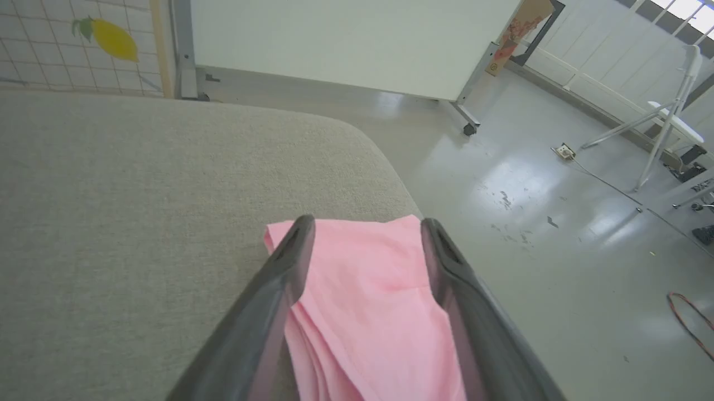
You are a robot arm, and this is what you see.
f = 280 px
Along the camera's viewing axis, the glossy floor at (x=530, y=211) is 107 centimetres out.
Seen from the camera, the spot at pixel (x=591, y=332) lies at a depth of 76 centimetres.
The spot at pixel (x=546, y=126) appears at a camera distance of 179 centimetres.
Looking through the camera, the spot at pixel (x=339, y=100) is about 119 centimetres away.
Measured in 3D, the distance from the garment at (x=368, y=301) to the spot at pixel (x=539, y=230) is 105 centimetres.
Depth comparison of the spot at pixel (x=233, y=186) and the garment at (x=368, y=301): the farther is the spot at pixel (x=233, y=186).
